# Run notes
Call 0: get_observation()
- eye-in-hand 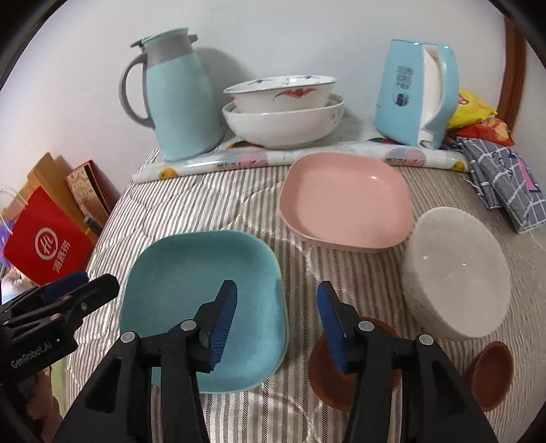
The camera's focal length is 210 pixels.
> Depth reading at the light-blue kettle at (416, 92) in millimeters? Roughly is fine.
218 millimetres.
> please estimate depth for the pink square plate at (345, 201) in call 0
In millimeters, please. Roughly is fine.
240 millimetres.
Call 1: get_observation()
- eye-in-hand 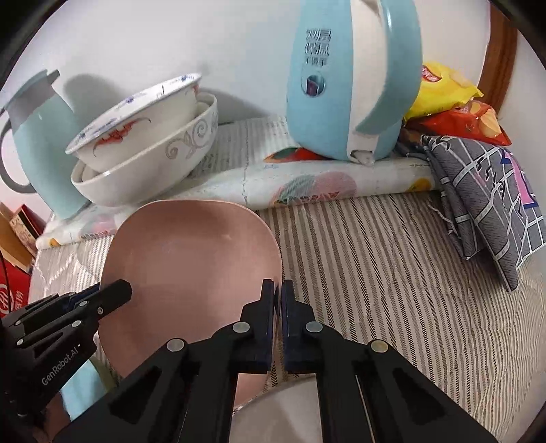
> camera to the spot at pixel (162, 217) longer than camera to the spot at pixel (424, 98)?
No.
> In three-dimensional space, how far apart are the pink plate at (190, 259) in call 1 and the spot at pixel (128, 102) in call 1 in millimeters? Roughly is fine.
259 millimetres.
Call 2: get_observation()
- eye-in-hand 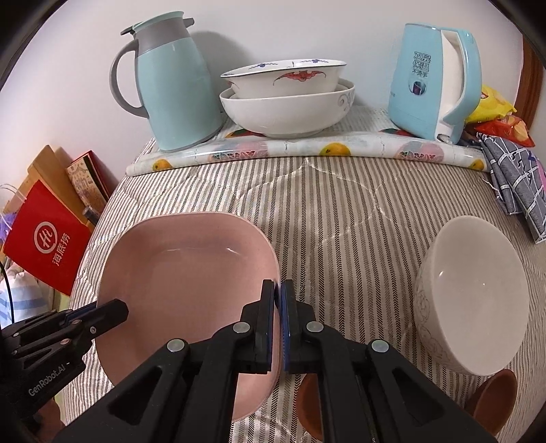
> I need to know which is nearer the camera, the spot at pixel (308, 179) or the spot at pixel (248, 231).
The spot at pixel (248, 231).
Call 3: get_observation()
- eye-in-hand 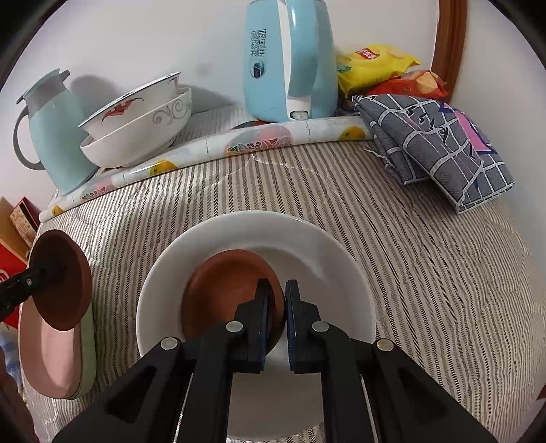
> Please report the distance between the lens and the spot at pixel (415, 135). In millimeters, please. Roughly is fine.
172 millimetres.
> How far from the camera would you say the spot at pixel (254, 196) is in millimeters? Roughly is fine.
205 millimetres.
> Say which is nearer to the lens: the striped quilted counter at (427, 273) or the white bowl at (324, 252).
The white bowl.
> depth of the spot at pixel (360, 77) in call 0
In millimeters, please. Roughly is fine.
318 millimetres.
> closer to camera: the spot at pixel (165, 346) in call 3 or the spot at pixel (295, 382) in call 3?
The spot at pixel (165, 346) in call 3.
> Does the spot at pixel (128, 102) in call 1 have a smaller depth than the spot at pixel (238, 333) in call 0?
No.
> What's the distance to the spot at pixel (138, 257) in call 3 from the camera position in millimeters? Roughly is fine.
173 millimetres.
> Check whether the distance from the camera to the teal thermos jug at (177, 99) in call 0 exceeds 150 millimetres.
Yes.
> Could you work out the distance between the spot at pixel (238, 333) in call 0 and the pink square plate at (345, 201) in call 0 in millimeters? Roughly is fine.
185 millimetres.
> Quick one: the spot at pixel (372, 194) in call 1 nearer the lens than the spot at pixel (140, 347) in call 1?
No.
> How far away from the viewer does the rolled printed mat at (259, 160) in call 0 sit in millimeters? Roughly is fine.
277 millimetres.
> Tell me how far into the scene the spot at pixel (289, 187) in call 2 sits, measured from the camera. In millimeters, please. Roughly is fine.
226 millimetres.
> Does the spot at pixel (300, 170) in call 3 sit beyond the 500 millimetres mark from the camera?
No.
